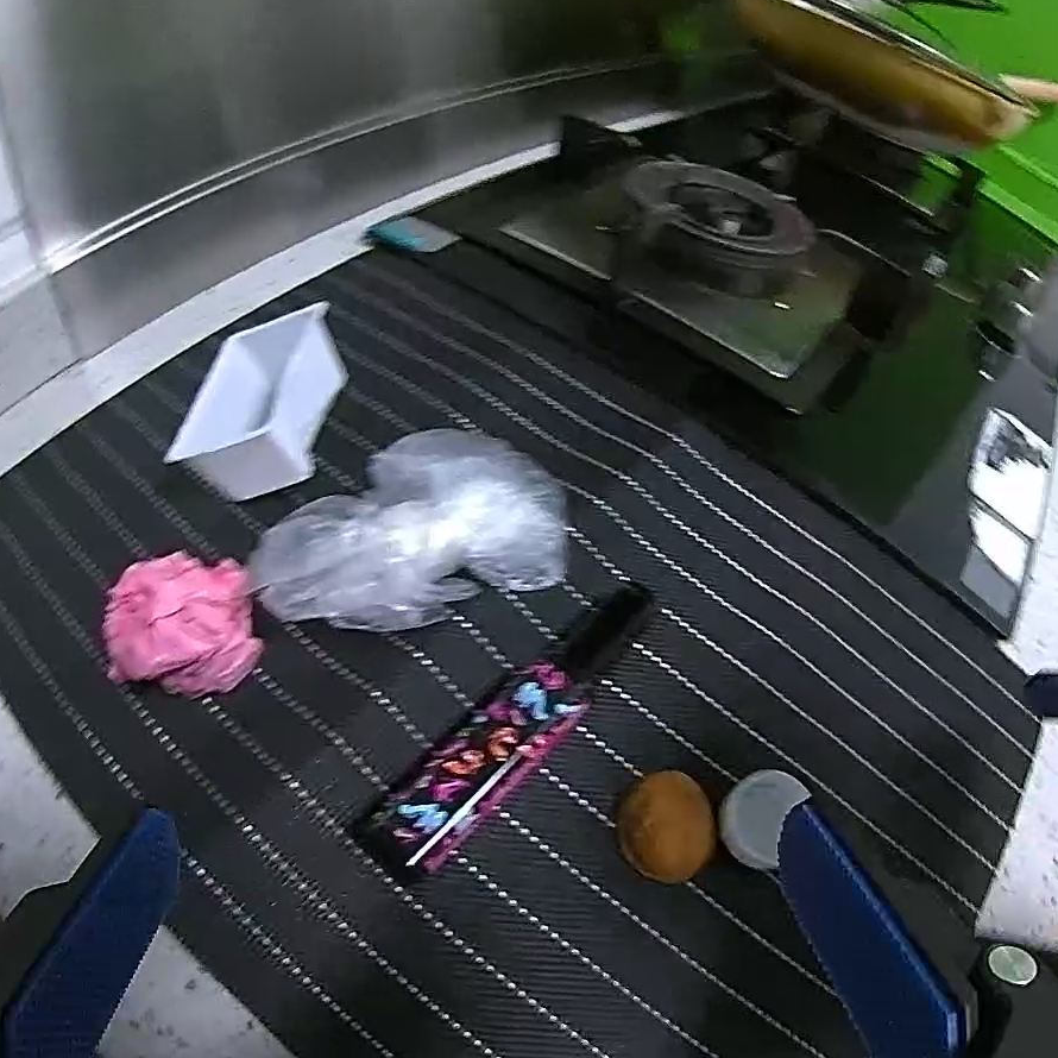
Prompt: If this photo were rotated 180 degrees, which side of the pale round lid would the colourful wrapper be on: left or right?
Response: right

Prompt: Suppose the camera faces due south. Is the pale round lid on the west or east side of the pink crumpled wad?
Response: west

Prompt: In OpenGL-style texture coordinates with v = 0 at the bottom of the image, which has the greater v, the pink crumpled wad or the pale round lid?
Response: the pink crumpled wad

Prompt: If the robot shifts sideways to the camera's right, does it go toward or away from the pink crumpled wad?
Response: away from

